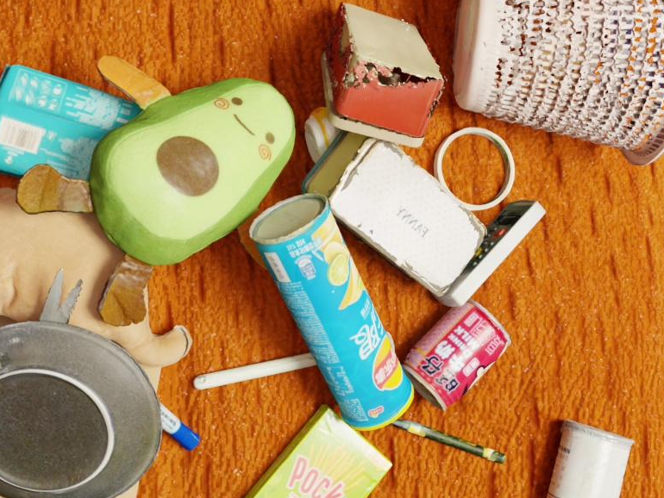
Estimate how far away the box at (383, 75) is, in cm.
70.5
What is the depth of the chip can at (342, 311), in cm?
68.6
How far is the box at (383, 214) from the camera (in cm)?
72.6
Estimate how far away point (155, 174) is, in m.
0.614
